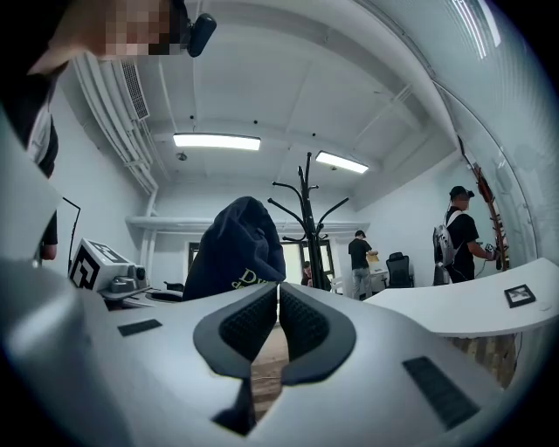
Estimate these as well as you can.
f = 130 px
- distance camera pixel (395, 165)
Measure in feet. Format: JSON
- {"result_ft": 8.6}
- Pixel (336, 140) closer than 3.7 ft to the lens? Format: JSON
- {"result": false}
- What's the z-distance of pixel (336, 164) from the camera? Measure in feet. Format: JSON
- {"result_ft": 7.2}
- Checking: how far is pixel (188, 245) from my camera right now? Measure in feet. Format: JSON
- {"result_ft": 8.3}
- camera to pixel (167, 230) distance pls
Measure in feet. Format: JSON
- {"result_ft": 7.6}
